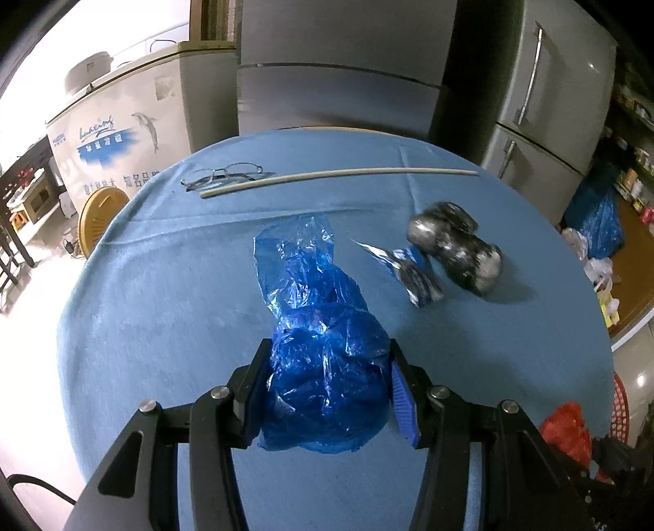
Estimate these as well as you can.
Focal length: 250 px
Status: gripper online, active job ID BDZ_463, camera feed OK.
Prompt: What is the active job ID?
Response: BDZ_463

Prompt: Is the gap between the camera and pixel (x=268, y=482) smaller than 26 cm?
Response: Yes

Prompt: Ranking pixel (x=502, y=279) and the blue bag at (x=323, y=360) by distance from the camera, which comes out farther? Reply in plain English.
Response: Pixel (x=502, y=279) is further away.

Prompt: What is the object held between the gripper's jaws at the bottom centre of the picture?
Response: It is a shiny blue plastic bag.

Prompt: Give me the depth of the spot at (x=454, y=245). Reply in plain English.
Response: It's 23.0 cm away.

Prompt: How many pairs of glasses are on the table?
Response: one

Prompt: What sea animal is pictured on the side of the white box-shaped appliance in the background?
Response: a dolphin

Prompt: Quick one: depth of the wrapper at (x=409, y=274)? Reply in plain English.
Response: It's about 21.4 cm away.

